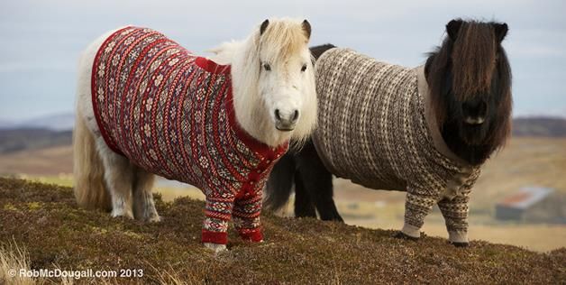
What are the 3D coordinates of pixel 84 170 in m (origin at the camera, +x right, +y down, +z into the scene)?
(-2.15, 0.30, 8.68)

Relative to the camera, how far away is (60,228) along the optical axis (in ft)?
24.7

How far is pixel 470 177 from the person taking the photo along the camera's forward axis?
8094 mm

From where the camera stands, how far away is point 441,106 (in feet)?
25.1

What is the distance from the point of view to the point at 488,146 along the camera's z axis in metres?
7.71

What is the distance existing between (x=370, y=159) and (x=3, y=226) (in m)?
3.80

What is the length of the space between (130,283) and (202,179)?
4.11 ft

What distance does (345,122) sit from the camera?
352 inches

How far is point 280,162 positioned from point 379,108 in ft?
6.46

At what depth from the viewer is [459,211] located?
8367mm

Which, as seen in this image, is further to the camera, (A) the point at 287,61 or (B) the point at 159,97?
(B) the point at 159,97

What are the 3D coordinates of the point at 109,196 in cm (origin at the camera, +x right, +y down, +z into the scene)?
(-190, 59, 879)

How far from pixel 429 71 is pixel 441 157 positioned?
868 mm

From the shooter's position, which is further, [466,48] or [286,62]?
[466,48]

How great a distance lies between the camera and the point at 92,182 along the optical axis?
870 centimetres

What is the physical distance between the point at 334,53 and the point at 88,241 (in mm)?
4025

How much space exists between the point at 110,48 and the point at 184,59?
3.56ft

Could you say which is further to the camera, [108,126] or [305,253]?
[108,126]

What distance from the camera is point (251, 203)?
7.30 meters

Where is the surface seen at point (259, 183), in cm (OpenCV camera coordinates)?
(-21, 36, 711)

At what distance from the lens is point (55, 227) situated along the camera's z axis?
7543 mm
